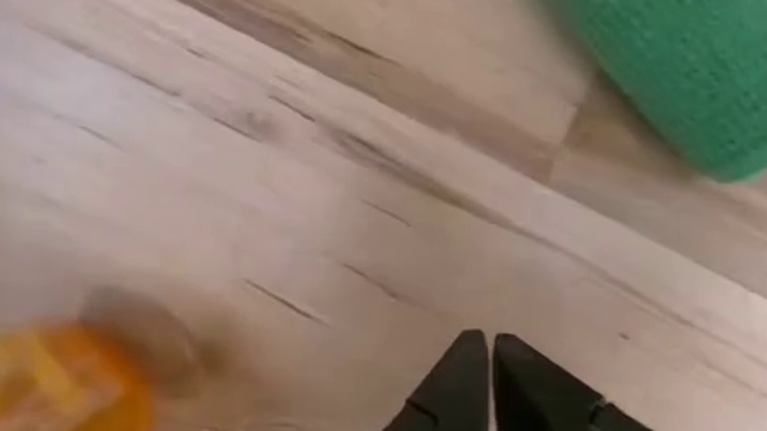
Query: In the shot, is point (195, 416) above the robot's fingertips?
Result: Nope.
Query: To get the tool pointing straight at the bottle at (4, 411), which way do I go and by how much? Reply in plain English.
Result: Approximately 86 mm to the left and 2 mm down.
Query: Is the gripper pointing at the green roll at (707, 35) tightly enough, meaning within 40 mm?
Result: nope
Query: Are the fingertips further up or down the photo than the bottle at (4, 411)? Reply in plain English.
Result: In the photo, the fingertips appear further up.
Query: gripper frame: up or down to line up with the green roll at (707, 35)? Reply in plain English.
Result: In the tool frame, the vertical direction toward the green roll at (707, 35) is up.
